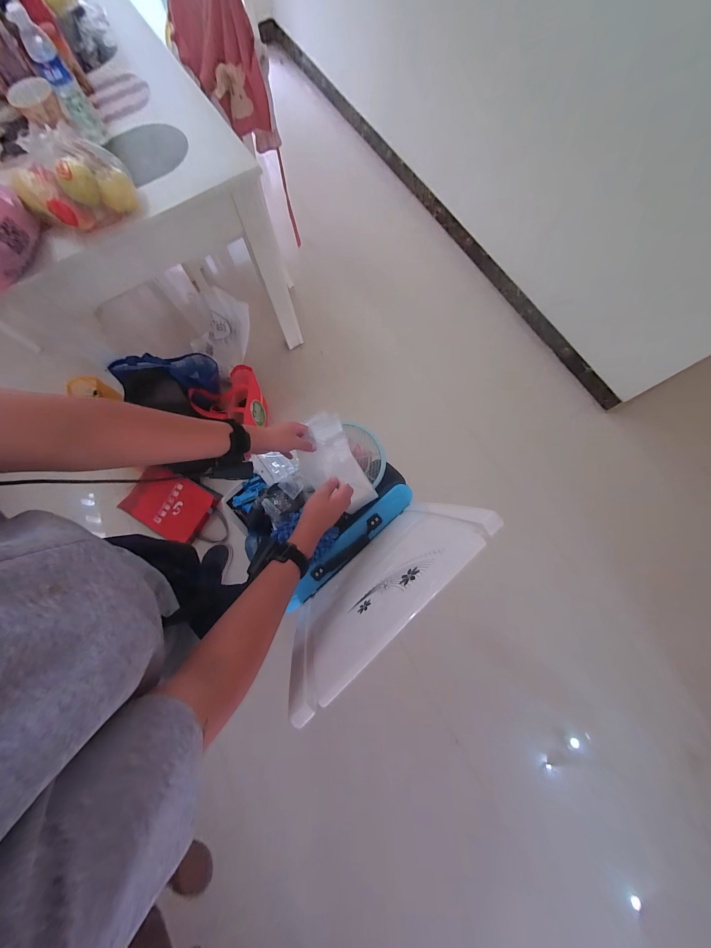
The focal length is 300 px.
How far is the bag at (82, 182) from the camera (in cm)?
76.1
